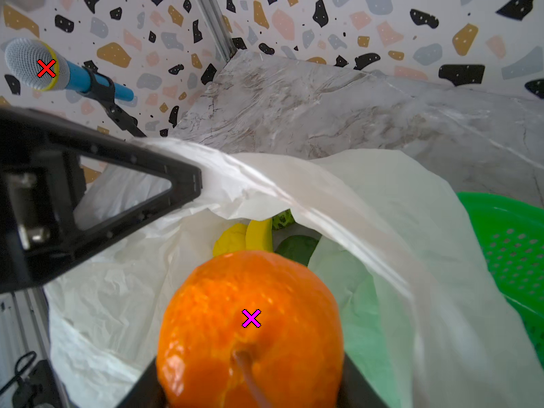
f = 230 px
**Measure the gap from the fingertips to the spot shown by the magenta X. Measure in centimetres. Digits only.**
3.7

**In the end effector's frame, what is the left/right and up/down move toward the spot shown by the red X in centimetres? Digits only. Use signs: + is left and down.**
+23.3, -9.8

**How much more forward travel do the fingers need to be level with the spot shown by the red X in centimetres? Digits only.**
24.2

